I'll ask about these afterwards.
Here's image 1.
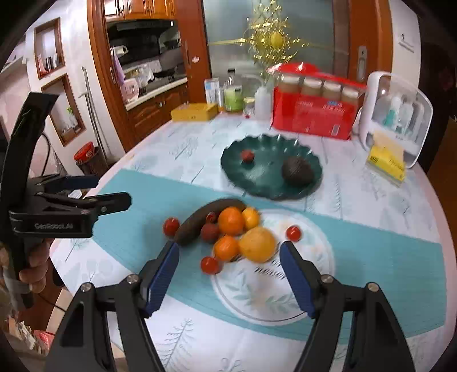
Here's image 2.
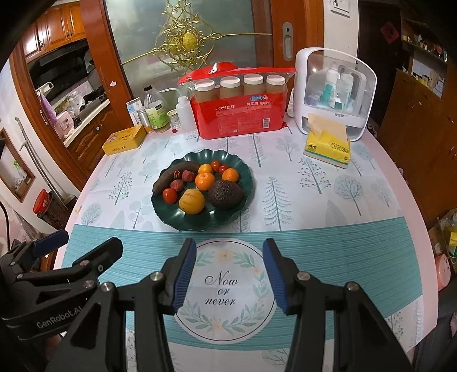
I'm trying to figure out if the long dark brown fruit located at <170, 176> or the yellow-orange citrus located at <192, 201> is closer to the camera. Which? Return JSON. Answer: {"result": "yellow-orange citrus"}
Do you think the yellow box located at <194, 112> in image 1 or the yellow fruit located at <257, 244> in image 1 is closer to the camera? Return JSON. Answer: {"result": "yellow fruit"}
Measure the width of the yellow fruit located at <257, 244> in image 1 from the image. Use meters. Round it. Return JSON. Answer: {"result_m": 0.05}
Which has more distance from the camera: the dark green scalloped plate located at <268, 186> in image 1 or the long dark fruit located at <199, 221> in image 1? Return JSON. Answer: {"result": "dark green scalloped plate"}
